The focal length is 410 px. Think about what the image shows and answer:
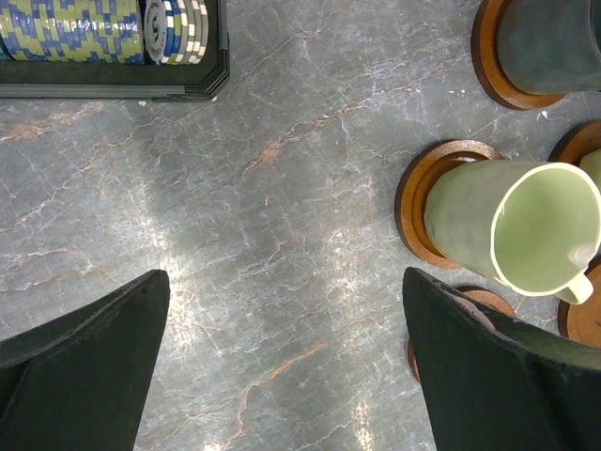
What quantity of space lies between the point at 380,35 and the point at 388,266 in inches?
7.28

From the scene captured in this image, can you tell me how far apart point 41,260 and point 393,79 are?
295 millimetres

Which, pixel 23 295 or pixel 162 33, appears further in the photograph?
pixel 23 295

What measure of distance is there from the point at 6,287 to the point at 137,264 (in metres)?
0.090

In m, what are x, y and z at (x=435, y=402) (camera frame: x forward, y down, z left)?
(0.117, 0.051, -0.039)

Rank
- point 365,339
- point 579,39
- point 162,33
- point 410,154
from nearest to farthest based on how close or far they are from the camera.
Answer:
point 162,33
point 579,39
point 410,154
point 365,339

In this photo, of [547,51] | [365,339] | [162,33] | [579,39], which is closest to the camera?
[162,33]

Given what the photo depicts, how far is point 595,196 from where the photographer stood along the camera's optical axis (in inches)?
10.50

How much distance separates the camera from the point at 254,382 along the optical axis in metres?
0.339

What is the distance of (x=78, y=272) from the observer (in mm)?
288

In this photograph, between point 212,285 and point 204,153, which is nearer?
point 204,153

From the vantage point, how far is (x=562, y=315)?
0.403m

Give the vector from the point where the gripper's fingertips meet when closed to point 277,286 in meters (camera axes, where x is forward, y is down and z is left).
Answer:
(0.179, 0.030, 0.013)

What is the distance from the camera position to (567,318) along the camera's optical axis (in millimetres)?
399

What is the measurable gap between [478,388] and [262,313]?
0.251m

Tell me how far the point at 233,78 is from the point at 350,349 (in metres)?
0.243

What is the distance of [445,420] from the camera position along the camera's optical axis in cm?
11.0

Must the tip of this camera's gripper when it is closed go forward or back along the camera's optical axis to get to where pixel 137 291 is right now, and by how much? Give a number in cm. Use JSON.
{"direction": "back", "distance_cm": 3.3}

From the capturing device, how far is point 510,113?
35.2 centimetres

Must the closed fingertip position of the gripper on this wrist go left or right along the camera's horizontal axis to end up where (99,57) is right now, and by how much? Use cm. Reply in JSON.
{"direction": "left", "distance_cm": 10.4}

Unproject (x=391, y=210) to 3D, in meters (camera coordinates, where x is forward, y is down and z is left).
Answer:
(0.341, -0.012, -0.075)

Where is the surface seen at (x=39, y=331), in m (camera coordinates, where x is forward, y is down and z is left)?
(0.088, 0.024, 0.058)

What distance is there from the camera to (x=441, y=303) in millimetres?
112

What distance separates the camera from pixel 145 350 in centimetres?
12.1

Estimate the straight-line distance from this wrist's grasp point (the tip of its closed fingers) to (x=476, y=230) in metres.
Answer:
0.167

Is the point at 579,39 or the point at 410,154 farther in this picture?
the point at 410,154

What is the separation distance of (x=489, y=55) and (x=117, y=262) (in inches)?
12.95
